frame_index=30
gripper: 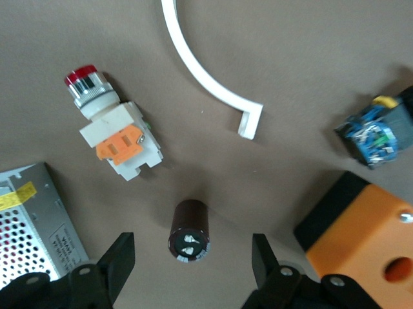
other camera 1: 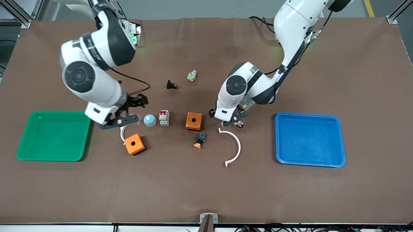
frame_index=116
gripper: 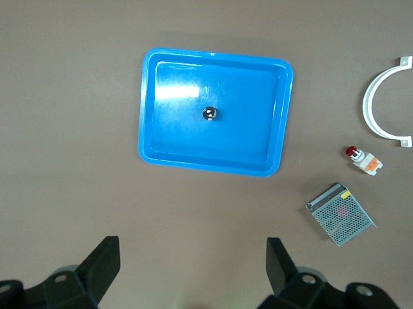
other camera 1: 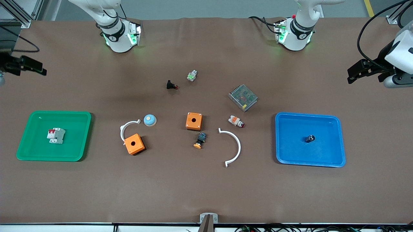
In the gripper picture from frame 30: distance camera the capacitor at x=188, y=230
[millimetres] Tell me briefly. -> The capacitor at x=188, y=230 sits about 173 millimetres away.
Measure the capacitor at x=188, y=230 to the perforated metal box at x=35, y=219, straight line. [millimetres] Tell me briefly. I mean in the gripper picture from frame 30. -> I get 112 millimetres.
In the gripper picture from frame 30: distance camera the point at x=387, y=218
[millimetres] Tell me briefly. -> Estimated at 163 millimetres.
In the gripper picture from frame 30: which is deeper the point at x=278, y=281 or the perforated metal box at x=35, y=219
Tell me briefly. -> I think the perforated metal box at x=35, y=219.
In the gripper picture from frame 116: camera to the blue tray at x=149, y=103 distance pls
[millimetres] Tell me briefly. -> 586 millimetres, roughly.
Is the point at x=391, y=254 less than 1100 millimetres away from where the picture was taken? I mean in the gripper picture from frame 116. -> yes
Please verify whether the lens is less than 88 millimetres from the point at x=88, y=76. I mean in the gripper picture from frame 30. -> no
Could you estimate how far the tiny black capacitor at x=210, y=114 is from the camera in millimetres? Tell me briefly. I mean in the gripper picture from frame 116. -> That's 544 millimetres.
